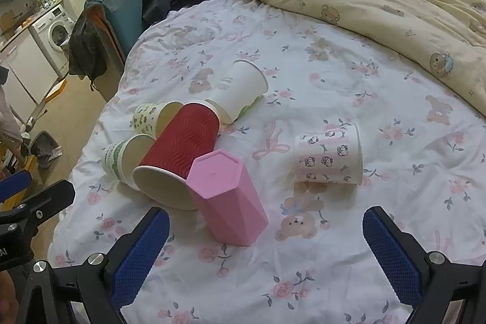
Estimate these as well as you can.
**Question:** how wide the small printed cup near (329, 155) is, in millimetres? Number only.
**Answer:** 69

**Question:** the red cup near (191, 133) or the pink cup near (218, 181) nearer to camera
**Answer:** pink cup

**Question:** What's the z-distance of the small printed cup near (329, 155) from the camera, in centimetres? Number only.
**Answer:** 23.3

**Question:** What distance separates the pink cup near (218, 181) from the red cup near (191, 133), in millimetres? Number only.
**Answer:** 101

